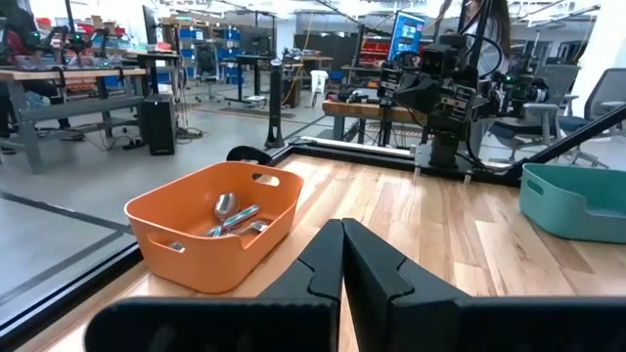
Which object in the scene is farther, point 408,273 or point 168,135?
point 168,135

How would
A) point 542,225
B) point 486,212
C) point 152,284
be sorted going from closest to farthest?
point 152,284, point 542,225, point 486,212

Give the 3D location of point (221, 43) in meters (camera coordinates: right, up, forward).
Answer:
(-1.524, 2.205, 5.137)

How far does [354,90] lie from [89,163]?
2.70 meters

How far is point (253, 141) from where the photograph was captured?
158.31 inches

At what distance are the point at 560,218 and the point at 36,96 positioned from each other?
160.33 inches

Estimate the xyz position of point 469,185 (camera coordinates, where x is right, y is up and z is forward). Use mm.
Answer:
(334, -14, 682)

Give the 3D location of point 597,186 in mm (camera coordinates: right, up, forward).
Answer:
(516, -14, 574)

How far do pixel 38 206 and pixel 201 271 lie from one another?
2.67 meters

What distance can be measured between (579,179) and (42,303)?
80.0 cm

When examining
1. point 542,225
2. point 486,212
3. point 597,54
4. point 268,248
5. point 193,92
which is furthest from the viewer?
point 193,92

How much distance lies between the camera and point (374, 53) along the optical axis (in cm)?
333.1

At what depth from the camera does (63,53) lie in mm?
2989

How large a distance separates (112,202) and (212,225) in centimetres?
232.0

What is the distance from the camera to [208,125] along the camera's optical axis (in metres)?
4.62

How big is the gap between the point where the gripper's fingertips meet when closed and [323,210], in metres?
0.43

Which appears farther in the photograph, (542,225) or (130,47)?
(130,47)

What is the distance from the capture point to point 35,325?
279 mm

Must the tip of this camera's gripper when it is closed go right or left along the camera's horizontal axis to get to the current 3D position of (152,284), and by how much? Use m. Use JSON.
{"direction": "left", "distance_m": 0.188}

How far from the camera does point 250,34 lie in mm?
5073

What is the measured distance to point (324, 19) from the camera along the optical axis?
4.82 metres

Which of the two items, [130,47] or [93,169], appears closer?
[93,169]

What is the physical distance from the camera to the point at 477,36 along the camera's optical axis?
593 millimetres

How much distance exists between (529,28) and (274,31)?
3.67 m

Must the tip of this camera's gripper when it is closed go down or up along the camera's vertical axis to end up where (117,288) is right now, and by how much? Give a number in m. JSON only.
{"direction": "down", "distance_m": 0.098}

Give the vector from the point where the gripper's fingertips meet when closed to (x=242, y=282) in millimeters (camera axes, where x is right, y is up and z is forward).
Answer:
(-92, -97, 245)

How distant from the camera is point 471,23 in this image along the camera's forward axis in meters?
0.62
